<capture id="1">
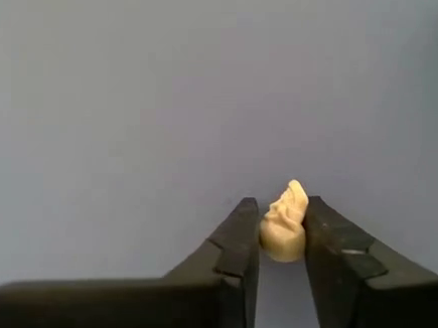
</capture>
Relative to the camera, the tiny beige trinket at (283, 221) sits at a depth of four inches.
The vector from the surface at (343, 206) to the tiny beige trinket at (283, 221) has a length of one inch.
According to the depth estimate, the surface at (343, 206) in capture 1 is four inches from the camera.
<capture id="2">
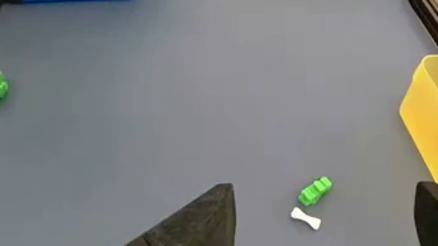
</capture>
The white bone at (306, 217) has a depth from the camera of thirteen inches.
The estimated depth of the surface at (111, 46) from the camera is seventeen inches.
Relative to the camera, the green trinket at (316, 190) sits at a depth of thirteen inches.
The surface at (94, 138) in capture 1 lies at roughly five inches from the camera.
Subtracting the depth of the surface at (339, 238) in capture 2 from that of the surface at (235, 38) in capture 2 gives five inches.
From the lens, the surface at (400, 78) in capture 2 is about eighteen inches away.
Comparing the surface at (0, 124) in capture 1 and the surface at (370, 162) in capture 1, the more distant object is the surface at (0, 124) in capture 1.
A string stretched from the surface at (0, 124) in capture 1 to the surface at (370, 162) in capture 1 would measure five inches.
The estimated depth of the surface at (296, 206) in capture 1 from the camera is four inches.
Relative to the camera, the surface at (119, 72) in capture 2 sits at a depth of sixteen inches.
